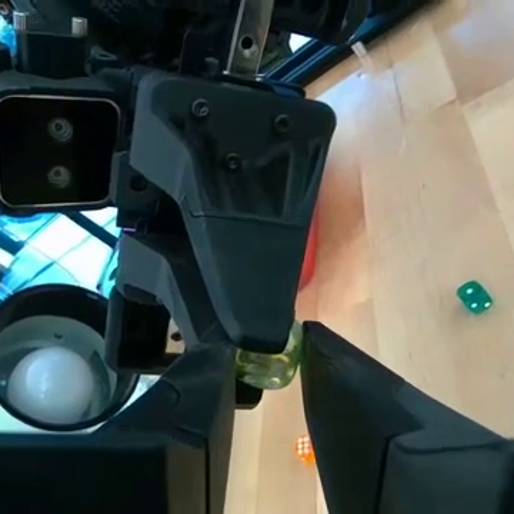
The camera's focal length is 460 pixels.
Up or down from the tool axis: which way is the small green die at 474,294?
down
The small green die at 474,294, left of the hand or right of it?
right
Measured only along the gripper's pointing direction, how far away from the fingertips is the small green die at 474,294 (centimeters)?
16.1
